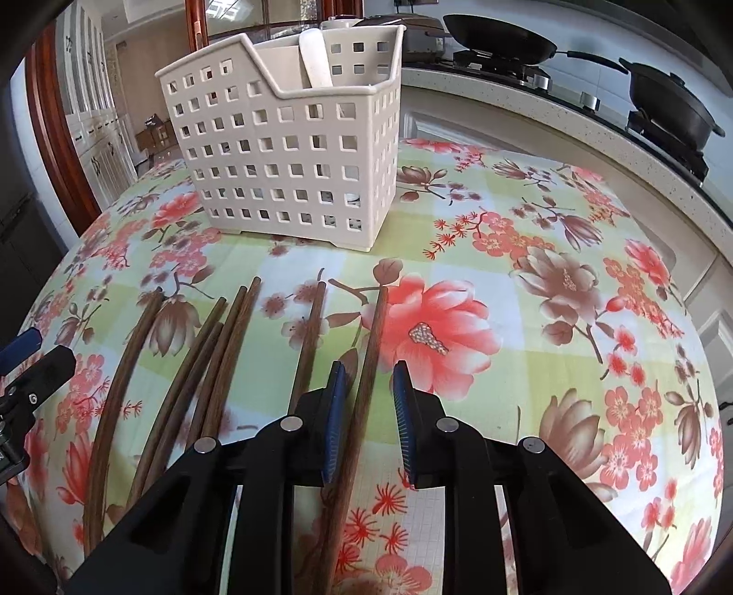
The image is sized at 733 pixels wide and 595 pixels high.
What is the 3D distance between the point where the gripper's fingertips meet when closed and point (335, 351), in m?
0.025

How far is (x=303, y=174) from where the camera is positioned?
15.0 cm

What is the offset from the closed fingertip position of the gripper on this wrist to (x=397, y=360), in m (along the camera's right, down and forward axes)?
(0.013, -0.008, 0.009)

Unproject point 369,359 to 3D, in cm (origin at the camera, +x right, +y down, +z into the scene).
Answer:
(0.0, 2.8, 13.8)

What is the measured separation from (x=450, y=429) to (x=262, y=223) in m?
0.181

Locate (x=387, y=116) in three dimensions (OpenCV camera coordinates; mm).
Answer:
(11, -110, 142)

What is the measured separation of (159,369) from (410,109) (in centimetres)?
64.6

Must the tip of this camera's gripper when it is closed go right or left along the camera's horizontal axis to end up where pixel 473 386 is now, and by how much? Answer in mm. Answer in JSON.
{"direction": "right", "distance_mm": 50}

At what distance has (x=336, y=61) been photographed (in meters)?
0.146

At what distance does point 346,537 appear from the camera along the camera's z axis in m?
0.085

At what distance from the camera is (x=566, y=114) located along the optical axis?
0.266 meters

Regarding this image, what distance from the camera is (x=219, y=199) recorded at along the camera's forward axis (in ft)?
0.594

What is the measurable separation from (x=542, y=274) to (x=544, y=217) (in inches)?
3.50

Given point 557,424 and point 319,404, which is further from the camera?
point 557,424

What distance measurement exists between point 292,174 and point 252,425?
0.458 ft

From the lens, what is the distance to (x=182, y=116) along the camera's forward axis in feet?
0.414

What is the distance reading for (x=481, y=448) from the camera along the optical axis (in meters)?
0.064

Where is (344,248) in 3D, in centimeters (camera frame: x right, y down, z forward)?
(-1.7, -3.7, 19.2)

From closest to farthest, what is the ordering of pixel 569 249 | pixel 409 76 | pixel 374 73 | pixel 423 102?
pixel 374 73
pixel 569 249
pixel 409 76
pixel 423 102

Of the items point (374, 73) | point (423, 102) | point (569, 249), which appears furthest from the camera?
point (423, 102)

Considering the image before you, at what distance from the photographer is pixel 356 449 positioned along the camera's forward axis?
0.110m

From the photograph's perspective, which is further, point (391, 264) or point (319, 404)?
point (391, 264)

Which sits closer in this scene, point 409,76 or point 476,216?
point 476,216

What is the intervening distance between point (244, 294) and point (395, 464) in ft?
0.431

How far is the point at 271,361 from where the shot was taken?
0.456ft

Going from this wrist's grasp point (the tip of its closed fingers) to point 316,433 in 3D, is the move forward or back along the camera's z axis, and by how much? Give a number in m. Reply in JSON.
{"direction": "back", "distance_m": 0.056}

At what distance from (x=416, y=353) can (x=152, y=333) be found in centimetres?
17.0
